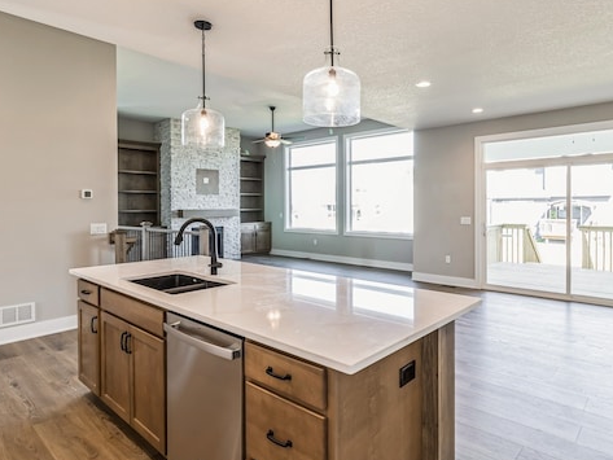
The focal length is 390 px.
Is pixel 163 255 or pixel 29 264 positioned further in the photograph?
pixel 163 255

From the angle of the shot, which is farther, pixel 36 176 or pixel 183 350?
pixel 36 176

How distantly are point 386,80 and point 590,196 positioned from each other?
3308 mm

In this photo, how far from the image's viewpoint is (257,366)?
1460 mm

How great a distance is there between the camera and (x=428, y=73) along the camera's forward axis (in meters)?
3.85

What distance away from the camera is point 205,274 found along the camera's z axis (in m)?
2.52

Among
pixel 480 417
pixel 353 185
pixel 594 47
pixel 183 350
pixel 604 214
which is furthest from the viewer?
pixel 353 185

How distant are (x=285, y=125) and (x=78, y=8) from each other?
6186 mm

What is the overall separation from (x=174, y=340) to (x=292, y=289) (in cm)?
63

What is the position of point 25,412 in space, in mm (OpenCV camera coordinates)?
(-1769, 1149, 2610)

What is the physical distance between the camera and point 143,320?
206 cm

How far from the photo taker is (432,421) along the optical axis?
1.61 meters

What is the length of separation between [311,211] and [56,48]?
20.7 feet

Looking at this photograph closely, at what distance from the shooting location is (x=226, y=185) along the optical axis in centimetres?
935

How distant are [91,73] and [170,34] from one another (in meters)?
1.65

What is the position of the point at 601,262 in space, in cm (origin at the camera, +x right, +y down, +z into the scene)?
(413, 45, 528)

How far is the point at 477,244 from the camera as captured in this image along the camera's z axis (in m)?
6.05

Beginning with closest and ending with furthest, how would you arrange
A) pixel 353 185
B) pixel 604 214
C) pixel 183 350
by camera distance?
pixel 183 350, pixel 604 214, pixel 353 185

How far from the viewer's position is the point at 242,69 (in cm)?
399

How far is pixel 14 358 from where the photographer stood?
11.5 feet

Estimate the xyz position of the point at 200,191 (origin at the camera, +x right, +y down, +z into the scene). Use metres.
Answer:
(-2.37, -0.89, 8.91)

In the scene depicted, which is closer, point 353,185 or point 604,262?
point 604,262

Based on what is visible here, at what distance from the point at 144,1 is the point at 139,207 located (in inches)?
259
